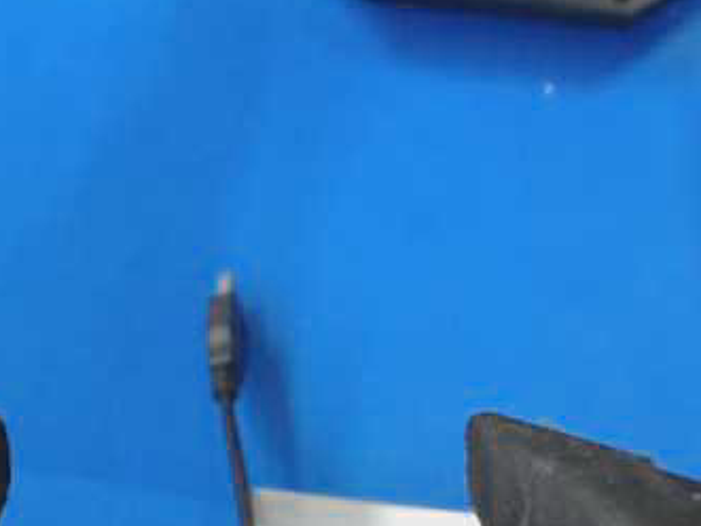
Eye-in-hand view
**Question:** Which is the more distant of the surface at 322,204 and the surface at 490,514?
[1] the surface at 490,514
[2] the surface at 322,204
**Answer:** [2] the surface at 322,204

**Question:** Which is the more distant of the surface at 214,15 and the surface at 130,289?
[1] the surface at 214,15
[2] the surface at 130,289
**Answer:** [1] the surface at 214,15

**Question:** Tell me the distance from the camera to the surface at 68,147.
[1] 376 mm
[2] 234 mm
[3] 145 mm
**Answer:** [1] 376 mm

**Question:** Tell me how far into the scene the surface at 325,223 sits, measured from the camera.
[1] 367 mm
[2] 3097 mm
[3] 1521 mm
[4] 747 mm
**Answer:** [1] 367 mm

